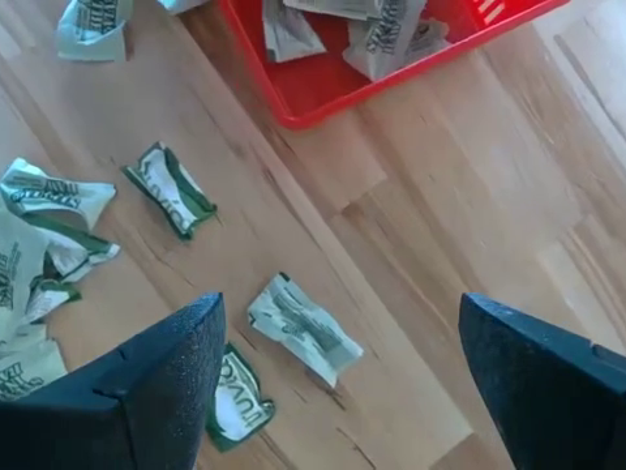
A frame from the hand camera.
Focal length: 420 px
Which would the camera see as farther away: point (444,428) or point (7,230)?
point (444,428)
Determine whether point (110,80) is located at a distance greater than 30 cm from the camera. Answer yes or no.
no
Looking at this photo, what's the depth of point (326,259) in cm?
23.2 cm
Let me know the depth of point (444,302). In cm, please.
23.8 cm
Tell me the distance between the camera and point (368,286). In cm, please.
23.4 cm
distance from camera to point (560,119) in cm?
25.0 cm
